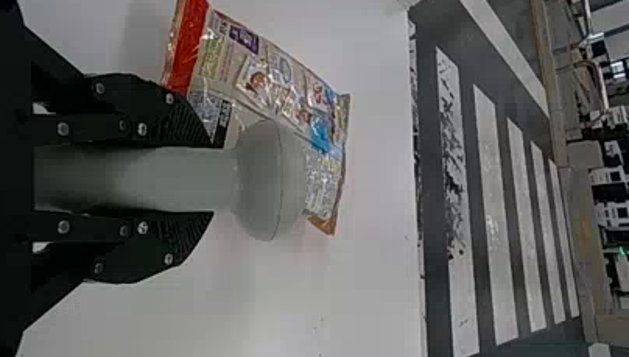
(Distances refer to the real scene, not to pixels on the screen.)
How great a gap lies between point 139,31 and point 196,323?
0.250 m

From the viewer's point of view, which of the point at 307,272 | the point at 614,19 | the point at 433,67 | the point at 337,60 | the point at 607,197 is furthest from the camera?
the point at 614,19

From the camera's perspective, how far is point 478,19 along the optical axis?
3588mm

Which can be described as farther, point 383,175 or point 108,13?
point 383,175

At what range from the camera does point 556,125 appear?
5500 millimetres

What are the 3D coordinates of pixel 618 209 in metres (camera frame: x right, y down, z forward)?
(6.341, 0.649, 6.949)

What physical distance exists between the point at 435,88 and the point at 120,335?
261.6 cm

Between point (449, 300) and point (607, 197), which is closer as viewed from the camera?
point (449, 300)

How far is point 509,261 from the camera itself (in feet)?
10.104

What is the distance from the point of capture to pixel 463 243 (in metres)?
2.438

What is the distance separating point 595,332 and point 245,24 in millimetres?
6480

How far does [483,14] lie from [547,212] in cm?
266.6

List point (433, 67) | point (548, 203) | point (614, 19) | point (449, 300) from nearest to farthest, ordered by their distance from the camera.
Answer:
point (449, 300), point (433, 67), point (548, 203), point (614, 19)

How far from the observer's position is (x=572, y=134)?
553.4cm

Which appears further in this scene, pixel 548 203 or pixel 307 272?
pixel 548 203

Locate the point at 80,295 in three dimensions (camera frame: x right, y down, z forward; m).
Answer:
(-0.159, 0.079, 0.228)

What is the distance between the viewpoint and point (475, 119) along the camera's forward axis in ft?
9.920

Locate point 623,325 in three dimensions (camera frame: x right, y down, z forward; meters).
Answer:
(4.350, 2.063, 4.724)

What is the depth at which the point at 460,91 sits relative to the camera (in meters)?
2.864

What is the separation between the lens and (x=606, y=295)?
225.93 inches

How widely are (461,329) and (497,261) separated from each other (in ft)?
3.042

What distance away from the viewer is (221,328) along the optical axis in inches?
11.55

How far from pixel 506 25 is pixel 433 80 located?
289.3 centimetres
